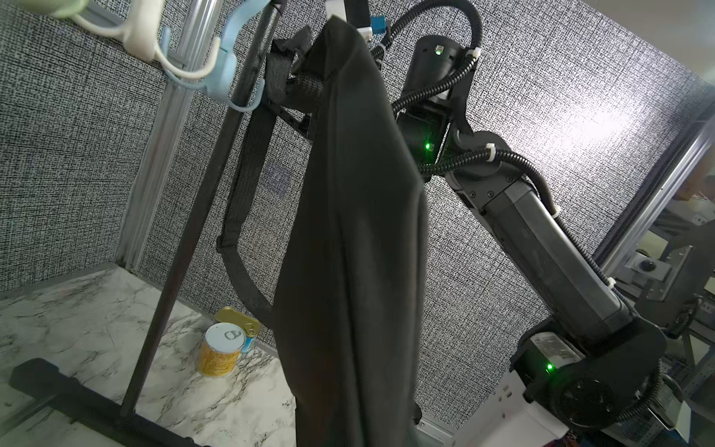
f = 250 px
(1) Could you estimate how far pixel column 436, row 101 is from the camera?
Solution: 0.247 m
(2) Identify the one closer to the camera: pixel column 570, row 95 or pixel column 625, row 340.
Solution: pixel column 625, row 340
(3) Find the depth of pixel column 587, row 108.
Solution: 0.515 m
